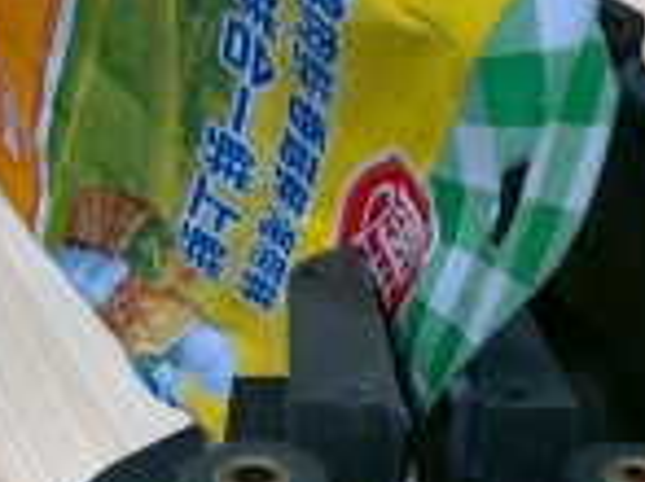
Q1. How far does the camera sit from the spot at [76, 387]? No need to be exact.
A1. 31 cm

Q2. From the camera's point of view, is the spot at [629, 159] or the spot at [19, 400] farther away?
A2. the spot at [19, 400]

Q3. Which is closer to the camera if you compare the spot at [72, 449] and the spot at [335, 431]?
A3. the spot at [335, 431]

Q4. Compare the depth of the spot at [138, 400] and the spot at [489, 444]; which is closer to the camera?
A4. the spot at [489, 444]

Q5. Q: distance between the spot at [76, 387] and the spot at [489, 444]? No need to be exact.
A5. 25 cm

